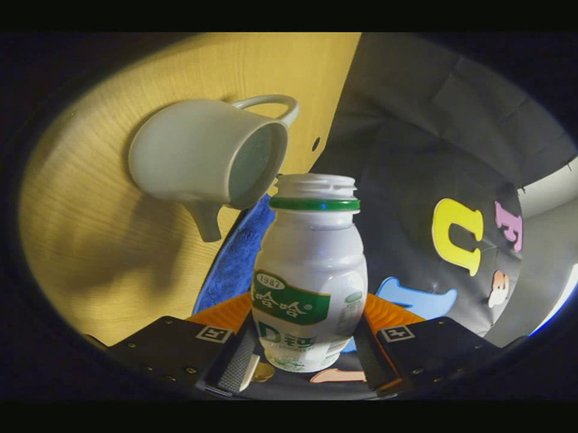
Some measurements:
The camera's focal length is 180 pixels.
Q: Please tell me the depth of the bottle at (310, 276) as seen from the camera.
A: 71 mm
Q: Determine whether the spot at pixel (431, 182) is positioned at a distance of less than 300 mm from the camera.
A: No
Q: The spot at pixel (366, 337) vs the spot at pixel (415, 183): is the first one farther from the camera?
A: No
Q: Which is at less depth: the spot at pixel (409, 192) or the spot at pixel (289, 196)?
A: The spot at pixel (289, 196)
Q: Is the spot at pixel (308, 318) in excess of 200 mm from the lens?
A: No
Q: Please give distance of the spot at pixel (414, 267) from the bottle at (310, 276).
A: 569 mm
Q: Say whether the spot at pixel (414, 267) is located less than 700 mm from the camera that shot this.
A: Yes
